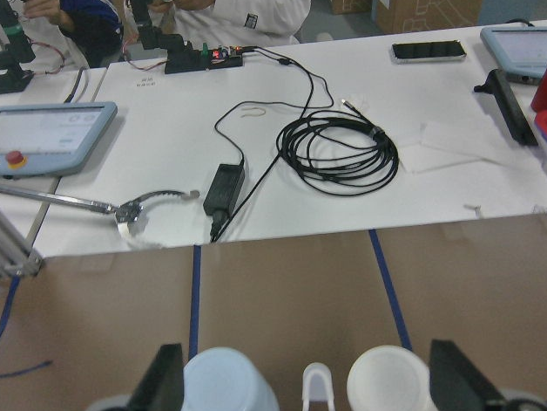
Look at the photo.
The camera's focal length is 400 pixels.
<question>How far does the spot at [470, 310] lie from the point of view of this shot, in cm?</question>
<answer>45.6 centimetres</answer>
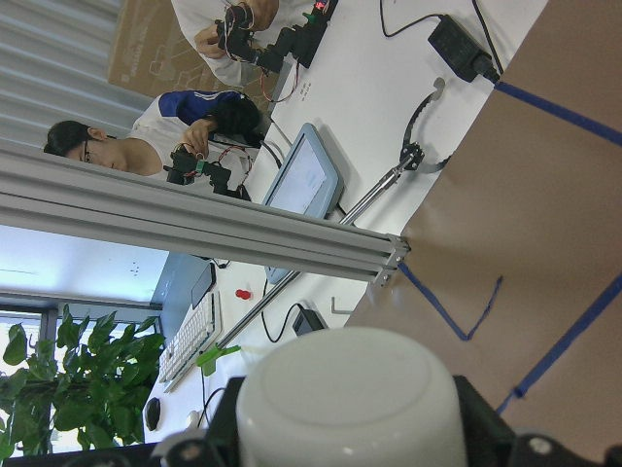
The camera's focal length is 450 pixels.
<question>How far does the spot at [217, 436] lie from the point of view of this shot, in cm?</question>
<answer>11.5 centimetres</answer>
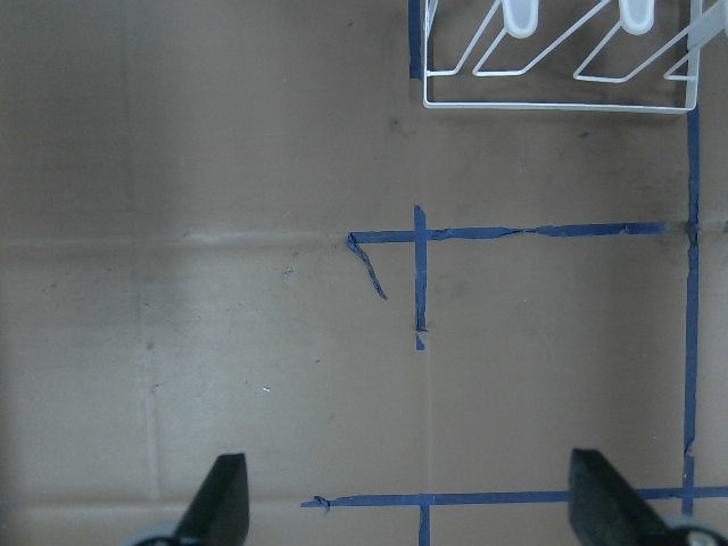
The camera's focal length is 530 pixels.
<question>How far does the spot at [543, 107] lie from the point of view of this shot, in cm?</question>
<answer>45.3 centimetres</answer>
